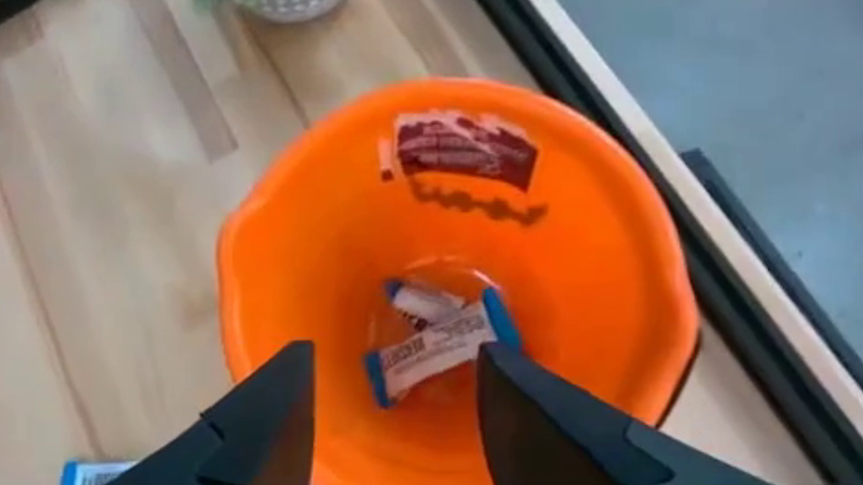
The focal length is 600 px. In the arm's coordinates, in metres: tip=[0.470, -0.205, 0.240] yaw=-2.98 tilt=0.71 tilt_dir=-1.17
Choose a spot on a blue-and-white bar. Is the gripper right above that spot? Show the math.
Blue-and-white bar: at (433, 343)
Going straight down, the gripper lands at: (457, 436)
Offset right in the image ≈ -0.010 m
Offset up in the image ≈ 0.048 m
Image right, in the arm's axes = (cos(yaw), sin(yaw)) = (cos(-2.98), sin(-2.98)) = (-0.987, -0.161)
Image up, in the arm's axes = (-sin(yaw), cos(yaw)) = (0.161, -0.987)
Move = offset right × image right + offset up × image up = -0.010 × (-0.987, -0.161) + 0.048 × (0.161, -0.987) = (0.018, -0.046) m
Target = tip + move = (0.470, -0.205) + (0.018, -0.046) = (0.488, -0.251) m
Distance to move = √(0.018² + (-0.046)²) = 0.049 m
Lined up (within 0.02 m)? 0.049 ≥ 0.02, so no
